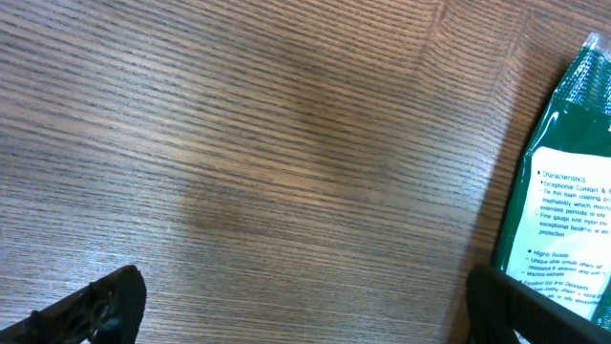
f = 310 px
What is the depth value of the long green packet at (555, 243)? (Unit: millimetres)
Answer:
139 mm
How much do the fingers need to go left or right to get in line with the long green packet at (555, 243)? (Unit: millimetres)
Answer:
right: 114 mm
